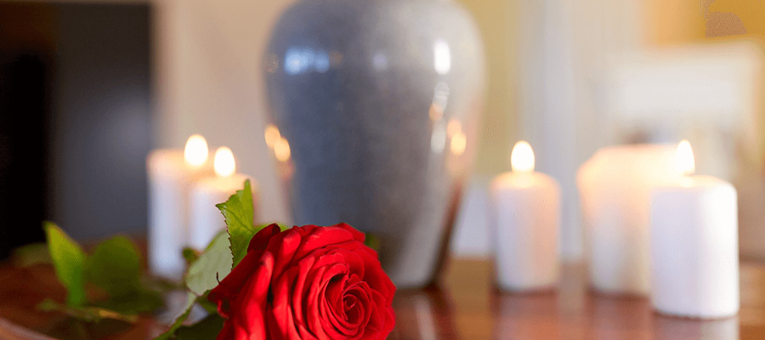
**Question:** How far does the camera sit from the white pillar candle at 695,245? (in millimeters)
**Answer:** 520

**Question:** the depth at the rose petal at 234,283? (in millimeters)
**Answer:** 415

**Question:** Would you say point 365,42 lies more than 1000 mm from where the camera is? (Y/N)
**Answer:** N

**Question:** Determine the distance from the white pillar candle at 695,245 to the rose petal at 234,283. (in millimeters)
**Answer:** 286

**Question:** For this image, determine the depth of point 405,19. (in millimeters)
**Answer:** 621

